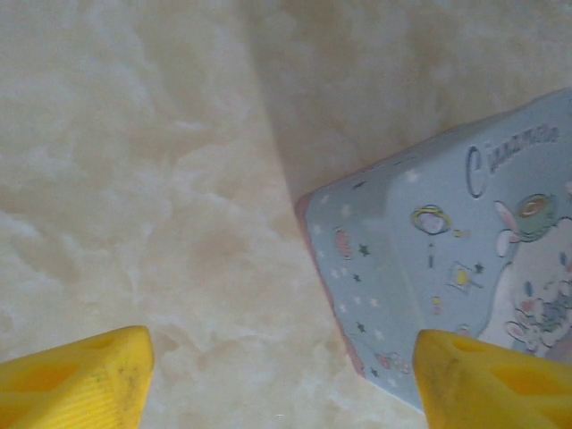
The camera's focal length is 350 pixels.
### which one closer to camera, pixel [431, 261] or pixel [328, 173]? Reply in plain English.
That's pixel [431, 261].

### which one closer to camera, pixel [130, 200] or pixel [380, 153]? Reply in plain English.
That's pixel [130, 200].

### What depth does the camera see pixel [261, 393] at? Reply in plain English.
Roughly 18.9 centimetres from the viewpoint.

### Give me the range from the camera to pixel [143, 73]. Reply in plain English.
That's 17.0 centimetres.

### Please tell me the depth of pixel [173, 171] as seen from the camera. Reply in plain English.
It's about 17.4 centimetres away.

